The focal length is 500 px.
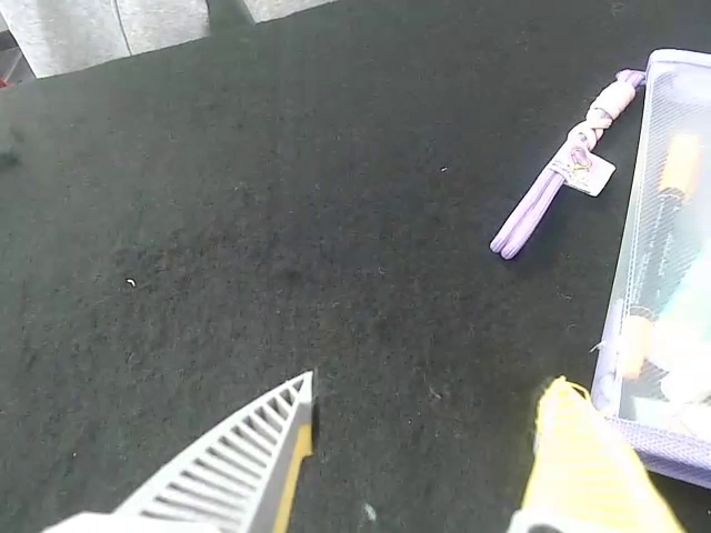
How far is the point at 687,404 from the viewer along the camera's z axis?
0.684ft

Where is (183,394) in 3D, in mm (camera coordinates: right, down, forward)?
(-83, 69, 264)

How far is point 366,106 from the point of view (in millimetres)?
342

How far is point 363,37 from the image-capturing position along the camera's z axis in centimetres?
37.9

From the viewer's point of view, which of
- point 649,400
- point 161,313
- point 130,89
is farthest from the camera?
point 130,89

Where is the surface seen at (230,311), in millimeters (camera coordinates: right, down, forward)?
(-64, 28, 285)

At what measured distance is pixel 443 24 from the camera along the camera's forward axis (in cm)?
36.5

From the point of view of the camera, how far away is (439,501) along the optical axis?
0.21 metres

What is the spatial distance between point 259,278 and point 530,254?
14.9 centimetres

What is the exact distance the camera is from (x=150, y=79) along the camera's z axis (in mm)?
413

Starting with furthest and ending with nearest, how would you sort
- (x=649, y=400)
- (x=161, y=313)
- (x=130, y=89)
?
(x=130, y=89) → (x=161, y=313) → (x=649, y=400)

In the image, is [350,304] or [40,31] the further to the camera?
[40,31]

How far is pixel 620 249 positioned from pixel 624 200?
0.03m

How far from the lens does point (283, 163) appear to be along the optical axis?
13.12 inches

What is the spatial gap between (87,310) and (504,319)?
0.24m

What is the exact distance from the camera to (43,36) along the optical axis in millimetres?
472

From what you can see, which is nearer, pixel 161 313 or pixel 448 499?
pixel 448 499

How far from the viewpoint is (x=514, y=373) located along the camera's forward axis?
0.23 metres

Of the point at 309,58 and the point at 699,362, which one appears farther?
the point at 309,58

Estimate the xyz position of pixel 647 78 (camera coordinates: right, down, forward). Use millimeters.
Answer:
(180, -109, 299)

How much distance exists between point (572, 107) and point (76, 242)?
0.33 metres

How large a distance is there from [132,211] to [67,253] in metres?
0.05

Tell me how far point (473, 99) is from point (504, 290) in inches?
5.39
